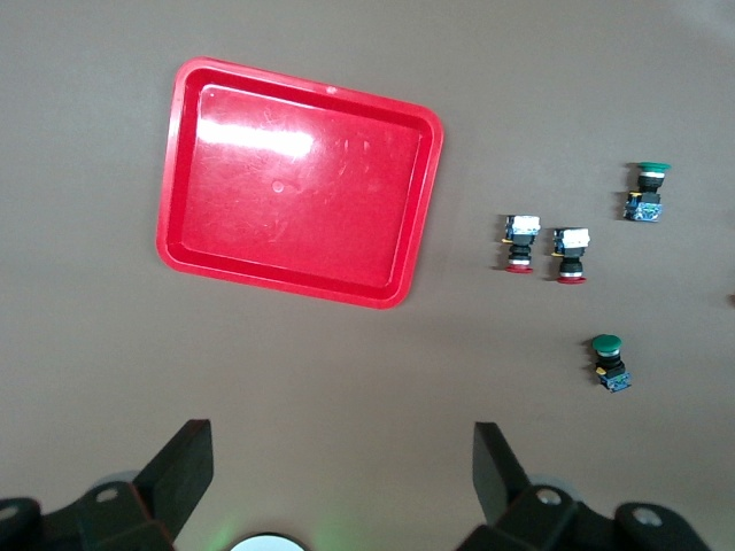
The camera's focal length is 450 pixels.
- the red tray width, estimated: 33.5 cm
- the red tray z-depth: 58.8 cm
